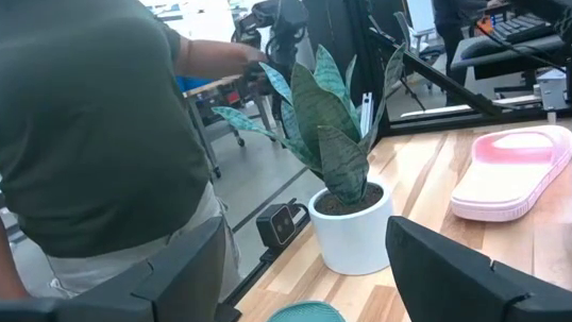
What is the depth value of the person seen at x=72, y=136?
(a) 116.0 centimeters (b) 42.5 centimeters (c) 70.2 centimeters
(b)

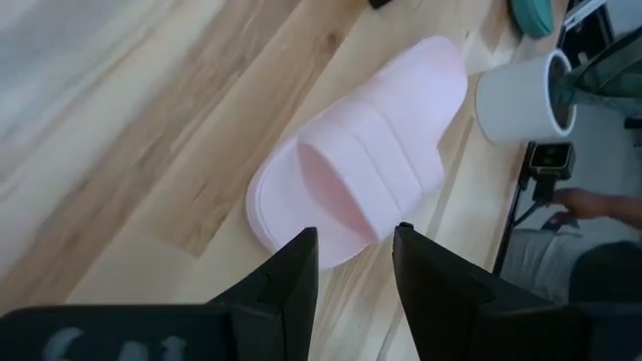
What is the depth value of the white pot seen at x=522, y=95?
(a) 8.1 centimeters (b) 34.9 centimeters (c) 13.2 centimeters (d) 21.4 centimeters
(b)

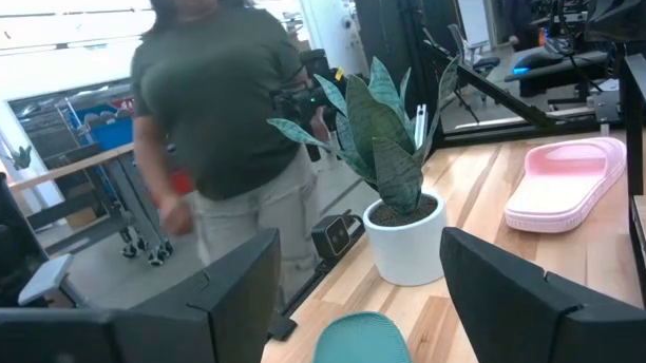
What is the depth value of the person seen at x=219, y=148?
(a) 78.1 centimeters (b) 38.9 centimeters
(a)

